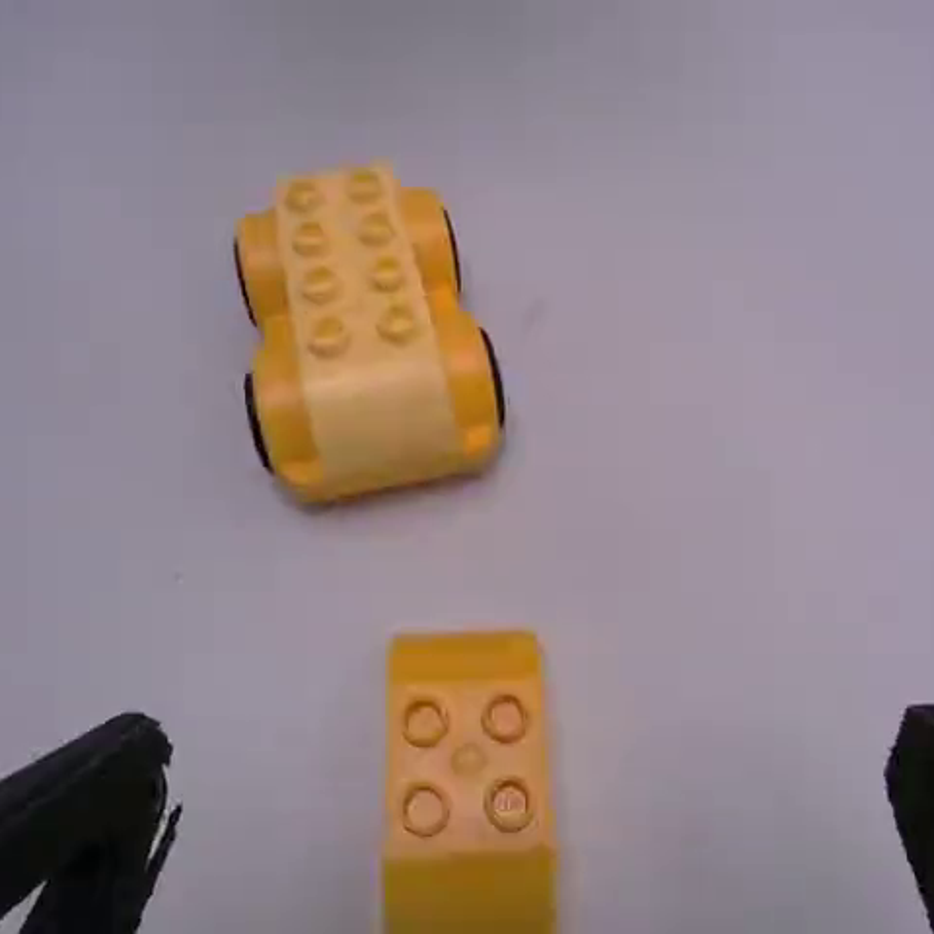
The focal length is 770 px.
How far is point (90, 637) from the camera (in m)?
0.177
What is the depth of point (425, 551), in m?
0.191
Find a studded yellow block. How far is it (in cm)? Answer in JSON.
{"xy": [471, 826], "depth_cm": 13.8}
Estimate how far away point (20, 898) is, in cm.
6.9
